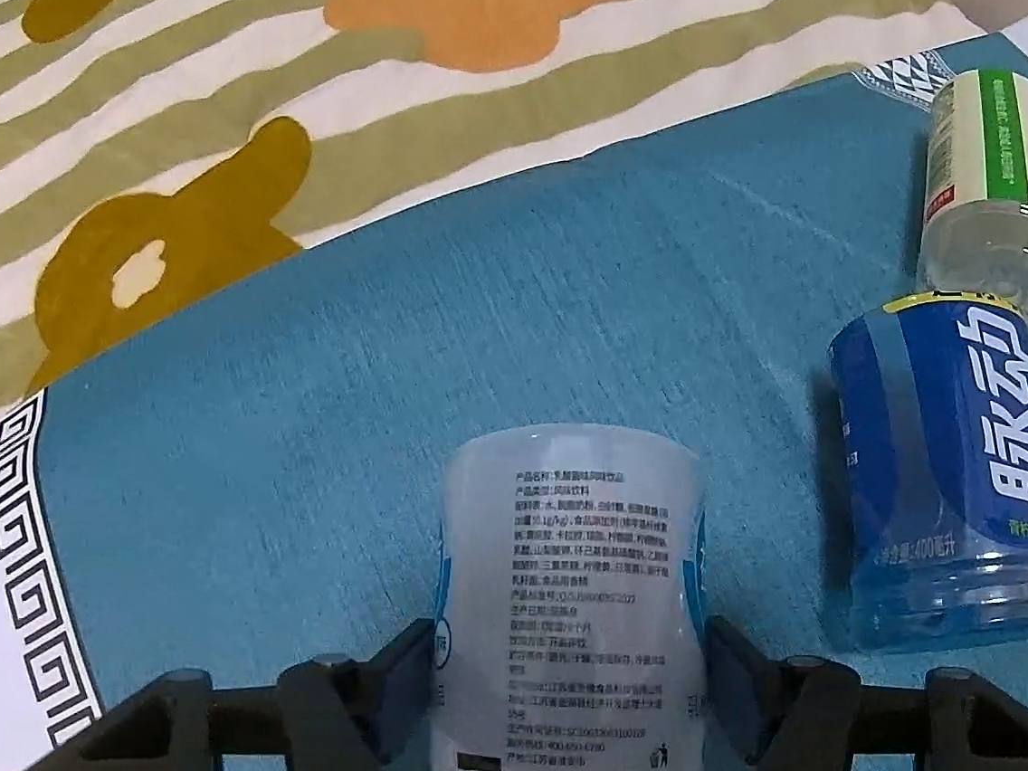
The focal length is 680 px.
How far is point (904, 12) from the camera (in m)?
0.455
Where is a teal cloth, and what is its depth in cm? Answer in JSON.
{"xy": [422, 323], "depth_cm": 19.7}
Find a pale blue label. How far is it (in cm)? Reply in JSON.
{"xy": [571, 622], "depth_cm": 11.6}
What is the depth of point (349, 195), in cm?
41.0
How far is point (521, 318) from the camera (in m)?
0.200
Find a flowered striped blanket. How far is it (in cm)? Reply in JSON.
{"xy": [313, 33], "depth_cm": 45.6}
